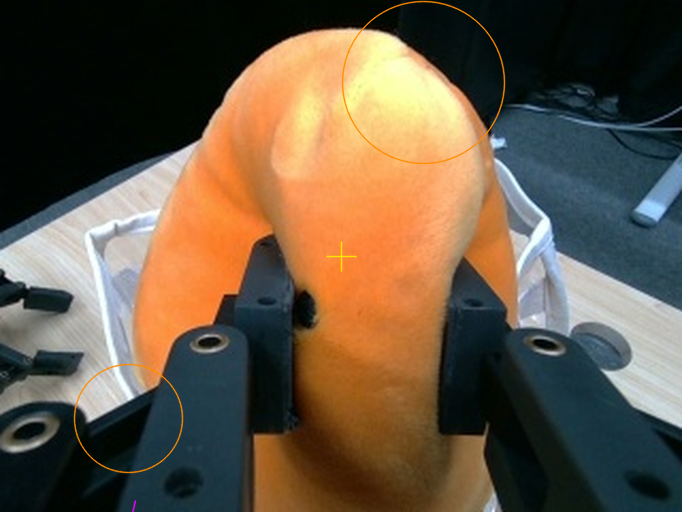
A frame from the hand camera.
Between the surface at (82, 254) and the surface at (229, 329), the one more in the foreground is the surface at (229, 329).
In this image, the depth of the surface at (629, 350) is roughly 0.418 meters.
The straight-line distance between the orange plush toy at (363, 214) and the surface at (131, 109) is 1.226 meters.
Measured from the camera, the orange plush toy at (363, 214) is 0.076 meters away.
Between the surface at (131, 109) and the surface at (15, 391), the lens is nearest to the surface at (15, 391).
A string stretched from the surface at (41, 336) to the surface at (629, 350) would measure 0.543 meters.
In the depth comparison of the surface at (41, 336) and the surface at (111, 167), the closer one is the surface at (41, 336).
